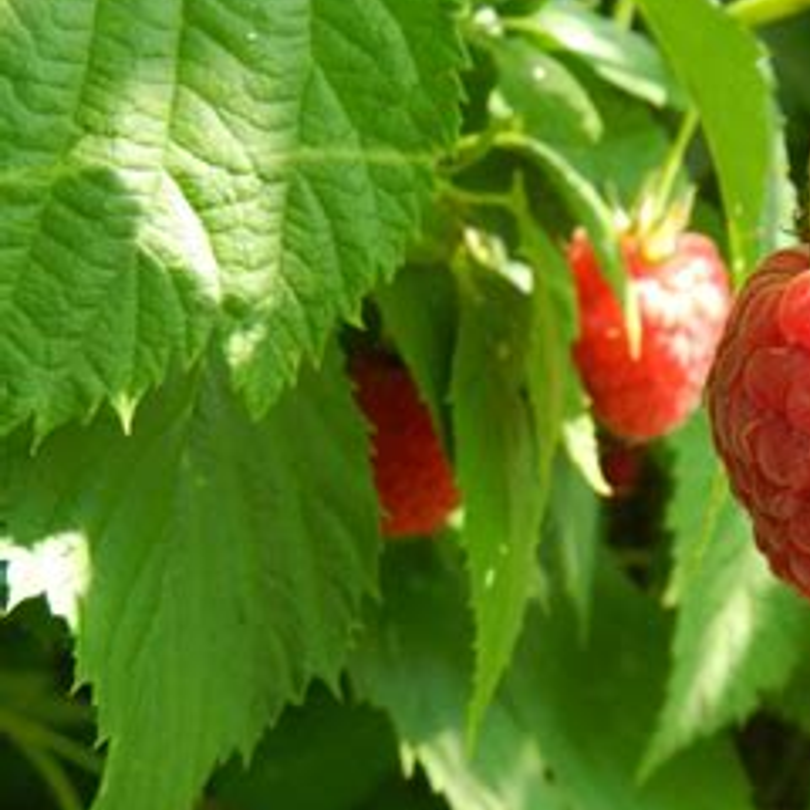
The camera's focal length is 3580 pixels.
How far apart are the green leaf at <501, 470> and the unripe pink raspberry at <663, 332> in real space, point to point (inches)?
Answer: 0.9 inches
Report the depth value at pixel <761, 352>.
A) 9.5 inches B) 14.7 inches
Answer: A
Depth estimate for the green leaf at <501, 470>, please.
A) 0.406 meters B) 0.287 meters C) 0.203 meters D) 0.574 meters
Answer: B
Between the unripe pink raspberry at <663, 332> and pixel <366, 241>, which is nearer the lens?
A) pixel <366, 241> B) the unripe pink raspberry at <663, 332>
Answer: A
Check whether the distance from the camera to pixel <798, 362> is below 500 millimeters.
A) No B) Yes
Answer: B
